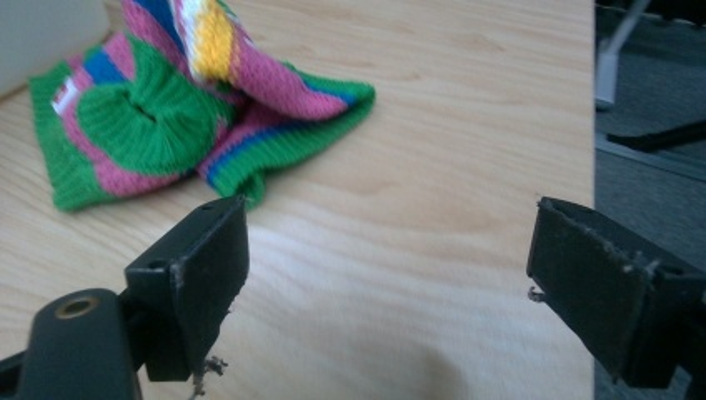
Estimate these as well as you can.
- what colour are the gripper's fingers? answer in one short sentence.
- the gripper's fingers are black.
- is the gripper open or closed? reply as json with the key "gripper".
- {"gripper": "open"}
- Estimate how far from the lens point (235, 307) is.
- Around 13.7 cm.
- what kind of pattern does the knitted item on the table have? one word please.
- striped
